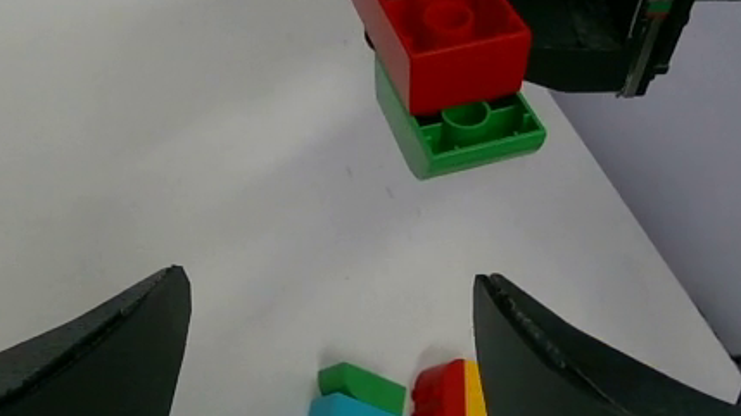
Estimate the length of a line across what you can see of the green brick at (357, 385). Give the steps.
True size ≈ 5.5 cm
Opposite edges: (318, 374), (404, 398)
Apparent size = √((404 − 318)² + (398 − 374)²) = 89 px
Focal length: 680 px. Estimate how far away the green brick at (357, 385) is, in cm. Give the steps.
Depth = focal length × true size / apparent size = 680 × 5.5 / 89 = 42.0 cm
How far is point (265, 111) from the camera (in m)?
0.482
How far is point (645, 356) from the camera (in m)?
0.615
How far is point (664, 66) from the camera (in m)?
0.213
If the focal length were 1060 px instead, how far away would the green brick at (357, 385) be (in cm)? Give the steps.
Depth = focal length × true size / apparent size = 1060 × 5.5 / 89 = 65.5 cm
